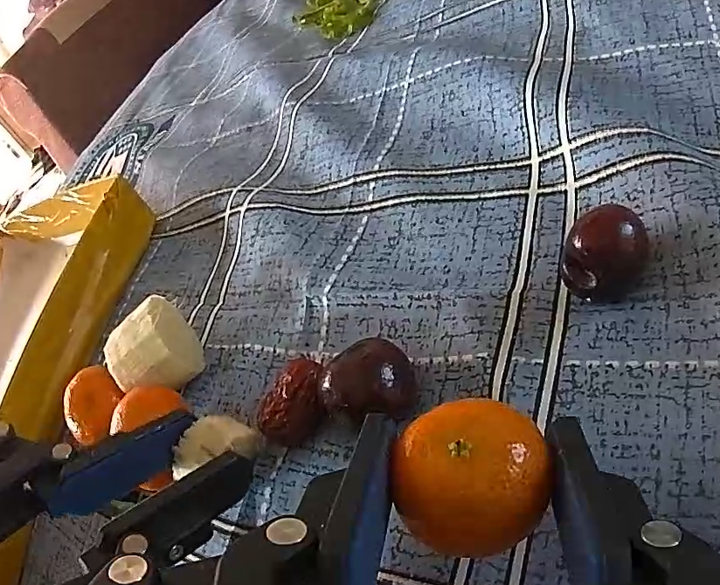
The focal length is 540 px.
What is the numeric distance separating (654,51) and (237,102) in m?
0.28

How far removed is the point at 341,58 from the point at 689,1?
217 millimetres

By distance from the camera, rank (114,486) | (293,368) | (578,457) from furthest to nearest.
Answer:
(293,368) > (114,486) > (578,457)

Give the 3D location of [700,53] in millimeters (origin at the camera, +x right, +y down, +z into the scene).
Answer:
(142, -106, 180)

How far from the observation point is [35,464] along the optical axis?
0.446 feet

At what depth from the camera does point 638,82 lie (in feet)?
0.62

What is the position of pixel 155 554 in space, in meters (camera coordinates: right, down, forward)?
(-0.056, 0.067, 0.121)

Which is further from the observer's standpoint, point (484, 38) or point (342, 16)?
point (342, 16)

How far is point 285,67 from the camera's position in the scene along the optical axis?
0.37 metres

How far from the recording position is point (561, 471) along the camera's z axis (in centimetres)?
9.2

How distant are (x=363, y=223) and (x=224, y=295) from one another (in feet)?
0.24

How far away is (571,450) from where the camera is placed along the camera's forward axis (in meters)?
0.10

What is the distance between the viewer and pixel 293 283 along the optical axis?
22.0 cm

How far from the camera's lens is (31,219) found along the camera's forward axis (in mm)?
390

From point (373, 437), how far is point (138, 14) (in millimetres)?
1605

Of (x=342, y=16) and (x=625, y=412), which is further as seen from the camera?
(x=342, y=16)

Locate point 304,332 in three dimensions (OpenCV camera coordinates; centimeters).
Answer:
(-2.1, 1.5, 20.3)

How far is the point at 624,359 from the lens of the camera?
0.442 ft

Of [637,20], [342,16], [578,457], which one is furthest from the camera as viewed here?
[342,16]

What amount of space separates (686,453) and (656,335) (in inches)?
1.43

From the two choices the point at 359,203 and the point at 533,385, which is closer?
the point at 533,385

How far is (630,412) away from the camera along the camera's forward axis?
126mm

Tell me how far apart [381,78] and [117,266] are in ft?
0.61
